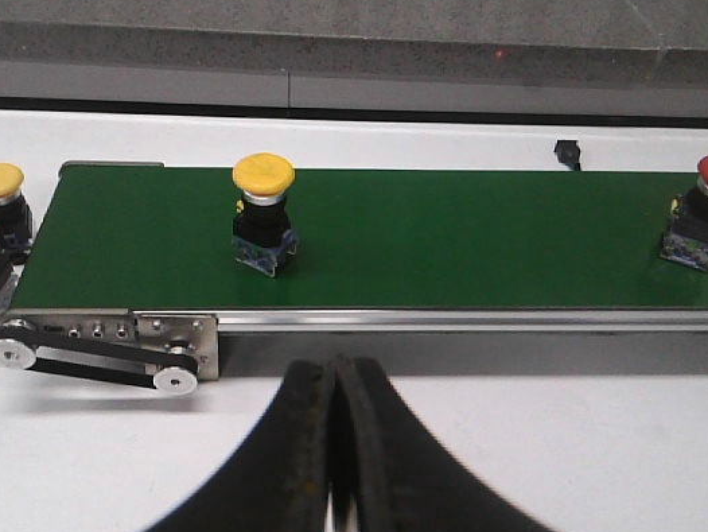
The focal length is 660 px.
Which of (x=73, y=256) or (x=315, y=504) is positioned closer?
(x=315, y=504)

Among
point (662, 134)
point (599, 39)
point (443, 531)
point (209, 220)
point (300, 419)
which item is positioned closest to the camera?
point (443, 531)

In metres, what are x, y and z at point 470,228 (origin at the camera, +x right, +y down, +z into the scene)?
(0.086, -0.028, 0.492)

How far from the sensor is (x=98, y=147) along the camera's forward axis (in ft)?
2.089

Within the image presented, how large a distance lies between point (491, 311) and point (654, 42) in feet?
1.304

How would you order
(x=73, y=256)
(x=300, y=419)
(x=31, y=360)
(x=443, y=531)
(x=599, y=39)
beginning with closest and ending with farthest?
(x=443, y=531) < (x=300, y=419) < (x=31, y=360) < (x=73, y=256) < (x=599, y=39)

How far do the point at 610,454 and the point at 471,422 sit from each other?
0.298 feet

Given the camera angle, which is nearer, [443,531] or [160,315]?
[443,531]

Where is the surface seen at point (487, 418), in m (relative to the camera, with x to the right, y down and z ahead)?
(0.092, 0.104, 0.460)

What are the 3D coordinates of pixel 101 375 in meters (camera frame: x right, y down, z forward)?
(-0.160, 0.069, 0.416)

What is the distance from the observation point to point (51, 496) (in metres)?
0.394

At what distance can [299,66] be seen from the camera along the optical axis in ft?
2.165

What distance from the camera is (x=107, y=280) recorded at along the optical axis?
0.425 meters

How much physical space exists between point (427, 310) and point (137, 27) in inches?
15.86

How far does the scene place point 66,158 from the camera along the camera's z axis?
619mm

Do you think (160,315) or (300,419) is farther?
(160,315)

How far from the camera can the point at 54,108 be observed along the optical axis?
26.69 inches

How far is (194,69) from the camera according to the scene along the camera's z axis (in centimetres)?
65.7

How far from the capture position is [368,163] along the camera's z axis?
655 mm

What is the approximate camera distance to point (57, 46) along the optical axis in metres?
0.628

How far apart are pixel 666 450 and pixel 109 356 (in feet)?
1.204

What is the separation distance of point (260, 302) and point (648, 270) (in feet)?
0.887

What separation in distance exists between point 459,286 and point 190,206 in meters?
0.204
